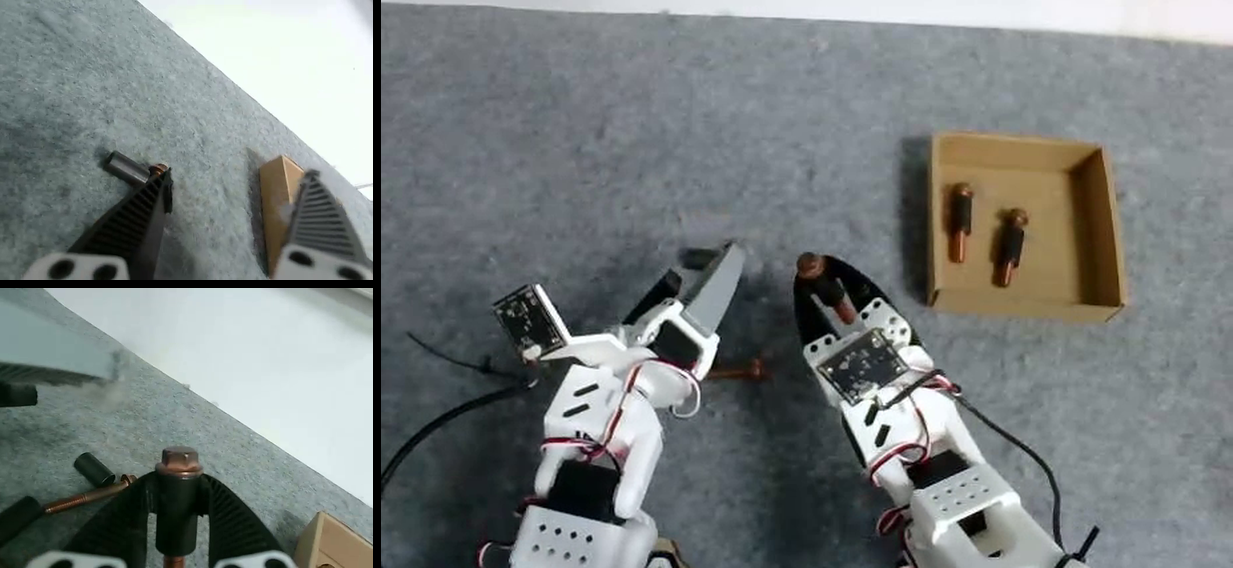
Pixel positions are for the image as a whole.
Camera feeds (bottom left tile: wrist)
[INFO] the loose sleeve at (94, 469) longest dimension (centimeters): 4
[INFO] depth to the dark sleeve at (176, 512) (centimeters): 11
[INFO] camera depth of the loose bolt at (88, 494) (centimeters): 21
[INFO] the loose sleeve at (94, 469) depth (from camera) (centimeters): 23
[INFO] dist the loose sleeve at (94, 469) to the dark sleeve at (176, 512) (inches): 5
